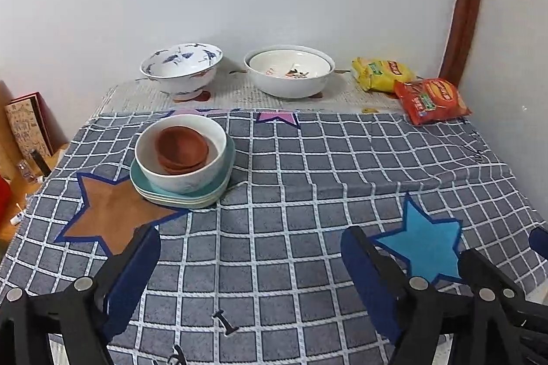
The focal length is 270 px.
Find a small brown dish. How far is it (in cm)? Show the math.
Location: (181, 146)
Edges: (156, 154), (207, 143)
Size in pixels = √((207 - 156)² + (154 - 143)²) = 52 px
Physical size ≈ 7.1 cm
Depth = focal length · physical size / size in pixels = 270 · 7.1 / 52 = 36.9 cm
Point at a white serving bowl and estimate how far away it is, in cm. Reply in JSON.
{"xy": [145, 150], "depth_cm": 33.8}
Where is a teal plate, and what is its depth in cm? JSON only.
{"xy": [135, 178], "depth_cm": 34.3}
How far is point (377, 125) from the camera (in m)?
0.472
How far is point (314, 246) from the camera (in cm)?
30.7
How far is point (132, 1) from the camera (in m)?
0.512
